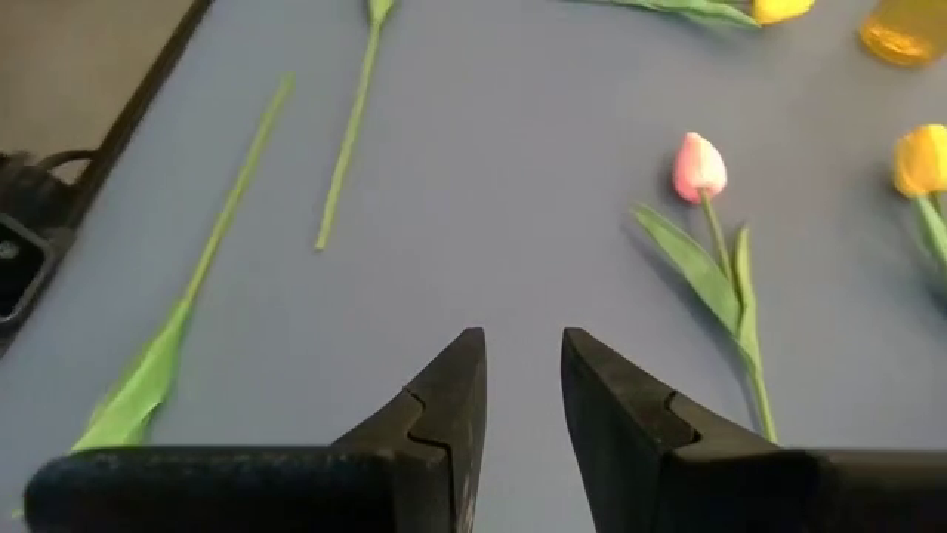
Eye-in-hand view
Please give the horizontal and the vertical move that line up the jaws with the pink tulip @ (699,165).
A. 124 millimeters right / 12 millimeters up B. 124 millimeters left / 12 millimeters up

A.

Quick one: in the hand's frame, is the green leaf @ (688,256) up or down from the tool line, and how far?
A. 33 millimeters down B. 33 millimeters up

A.

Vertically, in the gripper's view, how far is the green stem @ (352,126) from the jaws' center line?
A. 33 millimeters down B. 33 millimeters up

B.

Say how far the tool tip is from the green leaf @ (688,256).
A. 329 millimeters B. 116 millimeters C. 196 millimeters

C.

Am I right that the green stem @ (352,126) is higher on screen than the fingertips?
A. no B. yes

B.

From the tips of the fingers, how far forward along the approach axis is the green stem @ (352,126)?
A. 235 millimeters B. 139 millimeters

A.

